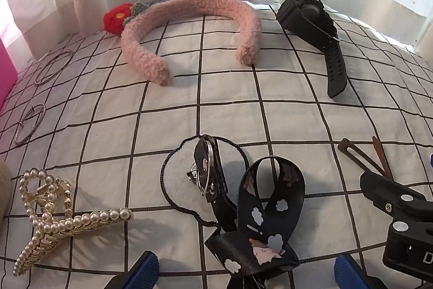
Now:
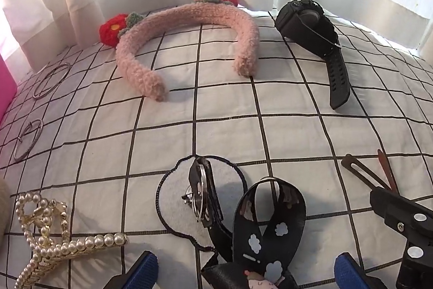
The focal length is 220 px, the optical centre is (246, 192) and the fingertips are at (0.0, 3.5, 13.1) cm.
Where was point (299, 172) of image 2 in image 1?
[298, 154]
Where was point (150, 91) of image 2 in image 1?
[155, 76]
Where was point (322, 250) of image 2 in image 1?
[320, 227]
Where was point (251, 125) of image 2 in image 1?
[252, 110]
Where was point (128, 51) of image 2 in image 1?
[133, 38]
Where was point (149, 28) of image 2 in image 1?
[153, 17]
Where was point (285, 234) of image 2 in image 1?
[285, 210]
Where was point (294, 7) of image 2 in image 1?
[296, 2]
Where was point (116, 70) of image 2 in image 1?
[120, 57]
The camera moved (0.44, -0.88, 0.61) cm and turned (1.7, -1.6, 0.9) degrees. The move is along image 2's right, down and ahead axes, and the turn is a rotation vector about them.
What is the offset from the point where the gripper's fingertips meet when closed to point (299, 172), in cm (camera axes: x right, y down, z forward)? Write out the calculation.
Match in image 1: (298, 154)
Lens distortion: too large to triangulate
Estimated depth: about 13.1 cm
Right of the camera = (x - centre x) * depth / focal length = (299 - 246) * 13.1 / 220 = 3.2 cm
Down from the camera = (y - centre y) * depth / focal length = (172 - 192) * 13.1 / 220 = -1.2 cm
Offset = (right, down, depth) - fingertips = (3.2, -1.2, 13.1) - (0.0, 3.5, 13.1) = (3.2, -4.7, 0.0) cm
Would closing now pinch that exact spot? no
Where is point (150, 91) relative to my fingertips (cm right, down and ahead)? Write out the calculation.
Match in image 1: (155, 76)
Lens distortion: too large to triangulate
Estimated depth: about 14.0 cm
Right of the camera: about -7.2 cm
Down from the camera: about -7.5 cm
Offset = (right, down, depth) - fingertips = (-7.2, -7.5, 14.0) - (0.0, 3.5, 13.1) = (-7.2, -11.0, 0.9) cm
Would closing now pinch that exact spot? no
